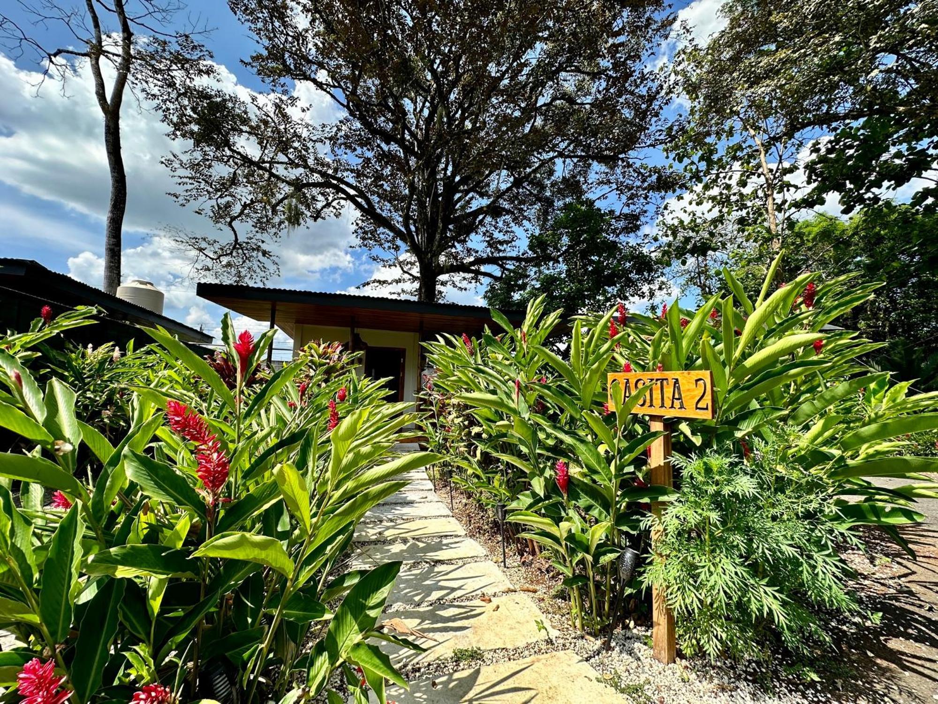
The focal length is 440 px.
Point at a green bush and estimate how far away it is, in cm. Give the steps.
Pixel: (750, 554)
Opposite edges: (731, 453), (767, 650)
Span in the image = sqrt((767 - 731)^2 + (650 - 453)^2) = 200 px
Real span: about 94.3 cm
Depth = focal length * real span / span in the image = 440 * 94.3 / 200 = 207.5 cm
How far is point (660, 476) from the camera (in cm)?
231.1
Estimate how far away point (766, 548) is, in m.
2.022
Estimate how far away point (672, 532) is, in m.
2.142
